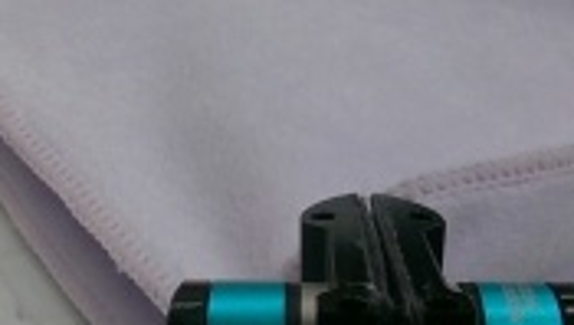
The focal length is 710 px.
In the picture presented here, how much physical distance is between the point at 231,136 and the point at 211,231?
34 millimetres

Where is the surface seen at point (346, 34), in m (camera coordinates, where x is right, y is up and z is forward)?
(0.020, 0.043, 0.244)

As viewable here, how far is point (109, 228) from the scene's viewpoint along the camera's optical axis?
13.5cm

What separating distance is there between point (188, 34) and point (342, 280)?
5.83 inches

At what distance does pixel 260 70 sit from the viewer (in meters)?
0.214

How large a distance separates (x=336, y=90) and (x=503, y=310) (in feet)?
0.466

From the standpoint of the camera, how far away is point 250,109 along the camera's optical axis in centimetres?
19.9

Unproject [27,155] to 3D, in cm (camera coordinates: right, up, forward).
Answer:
(-5.6, 0.1, 15.6)

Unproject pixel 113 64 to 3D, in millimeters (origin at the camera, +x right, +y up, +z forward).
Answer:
(-48, 27, 202)

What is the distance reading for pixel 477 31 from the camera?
26.9 centimetres

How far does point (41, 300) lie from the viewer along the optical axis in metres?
0.146

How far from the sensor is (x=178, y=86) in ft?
0.658

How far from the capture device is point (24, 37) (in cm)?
20.0

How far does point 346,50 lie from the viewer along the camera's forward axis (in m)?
0.237

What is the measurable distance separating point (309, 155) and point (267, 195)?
0.071 ft

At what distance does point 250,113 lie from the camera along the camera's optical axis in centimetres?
19.8

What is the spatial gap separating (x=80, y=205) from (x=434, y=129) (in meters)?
0.117

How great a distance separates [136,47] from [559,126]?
0.456 feet
